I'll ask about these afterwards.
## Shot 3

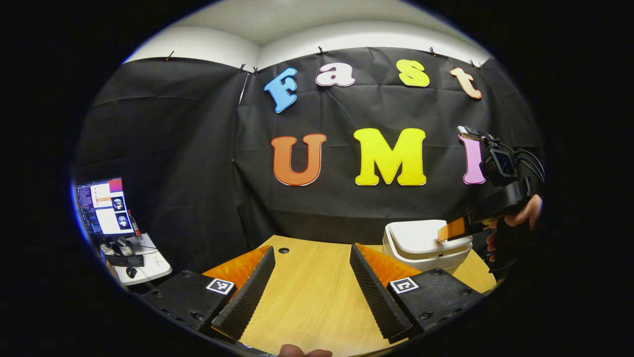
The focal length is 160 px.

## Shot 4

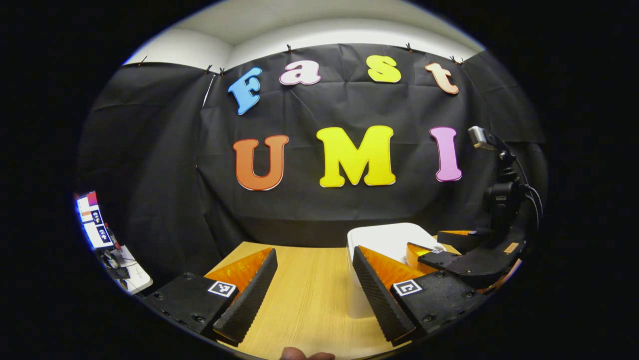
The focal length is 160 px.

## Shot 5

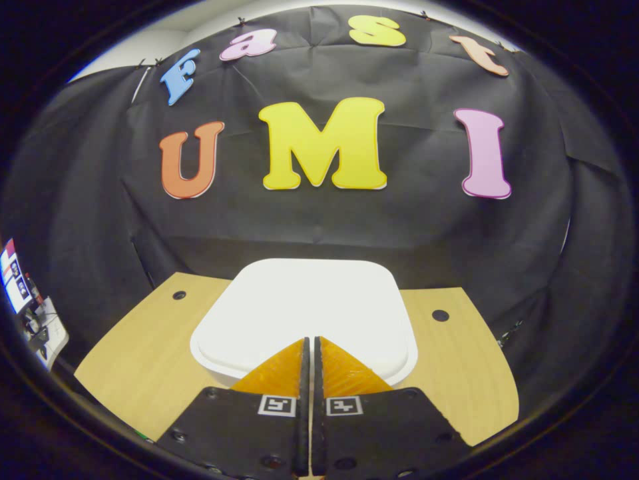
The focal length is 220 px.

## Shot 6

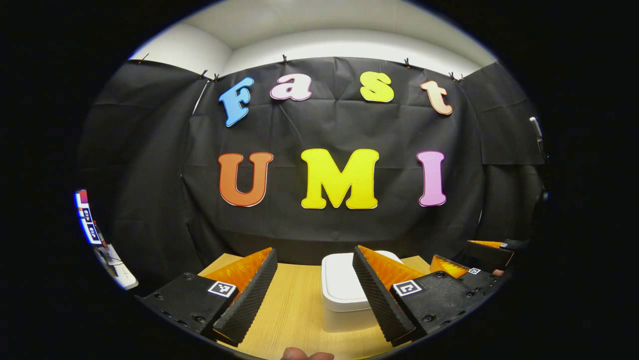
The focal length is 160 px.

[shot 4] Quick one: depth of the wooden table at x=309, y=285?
Approximately 0.413 meters
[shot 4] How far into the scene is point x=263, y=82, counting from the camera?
Approximately 0.657 meters
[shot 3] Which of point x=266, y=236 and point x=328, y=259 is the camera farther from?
Point x=266, y=236
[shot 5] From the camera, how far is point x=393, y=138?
Approximately 0.478 meters
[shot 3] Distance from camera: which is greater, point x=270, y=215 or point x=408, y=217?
Point x=270, y=215
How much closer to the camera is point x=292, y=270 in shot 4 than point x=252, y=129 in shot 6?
0.171 meters
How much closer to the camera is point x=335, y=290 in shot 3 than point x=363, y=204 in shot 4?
0.268 meters
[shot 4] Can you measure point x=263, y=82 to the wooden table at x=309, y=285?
Approximately 1.041 meters
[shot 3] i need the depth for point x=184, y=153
Approximately 0.540 meters
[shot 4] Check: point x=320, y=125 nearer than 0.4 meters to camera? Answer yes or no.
No
